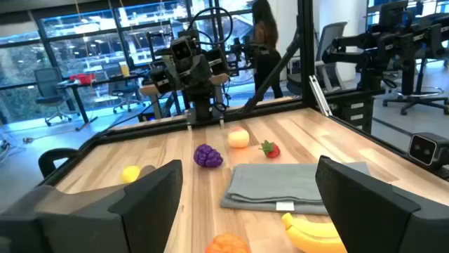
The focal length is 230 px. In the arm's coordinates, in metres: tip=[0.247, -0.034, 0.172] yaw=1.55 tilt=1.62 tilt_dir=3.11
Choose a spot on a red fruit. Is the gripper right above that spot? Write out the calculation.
Red fruit: pixel (270, 148)
Spot straight below the gripper: below the image
Offset right in the image ≈ 0.064 m
Offset up in the image ≈ 0.351 m
Image right, in the arm's axes = (cos(yaw), sin(yaw)) = (cos(1.55), sin(1.55)) = (0.021, 1.000)
Image up, in the arm's axes = (-sin(yaw), cos(yaw)) = (-1.000, 0.021)
Move = offset right × image right + offset up × image up = 0.064 × (0.021, 1.000) + 0.351 × (-1.000, 0.021) = (-0.350, 0.071) m
Target = tip + move = (0.247, -0.034) + (-0.350, 0.071) = (-0.103, 0.037) m
Length of the move = √((-0.350)² + 0.071²) = 0.357 m
Lined up (within 0.02 m)? 0.357 ≥ 0.02, so no
